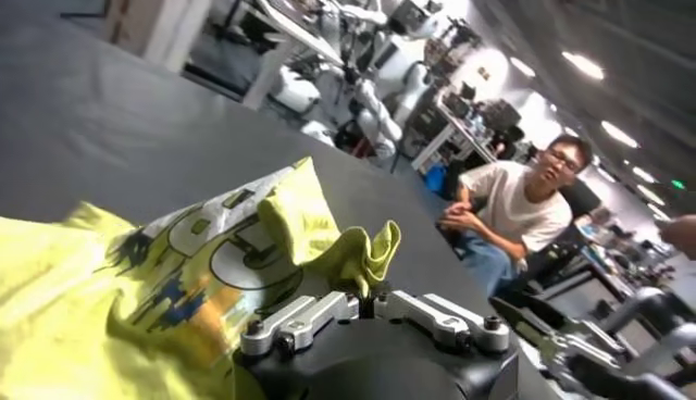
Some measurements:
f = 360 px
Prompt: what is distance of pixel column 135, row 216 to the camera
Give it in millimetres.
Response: Around 313 mm.

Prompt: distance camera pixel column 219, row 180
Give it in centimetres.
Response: Approximately 42 cm.

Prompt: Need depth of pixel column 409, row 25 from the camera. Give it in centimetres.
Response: Looks like 199 cm.

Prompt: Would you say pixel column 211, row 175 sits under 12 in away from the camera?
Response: no

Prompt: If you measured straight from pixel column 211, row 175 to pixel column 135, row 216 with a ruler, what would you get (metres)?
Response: About 0.12 m.

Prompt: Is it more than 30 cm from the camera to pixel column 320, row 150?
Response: yes

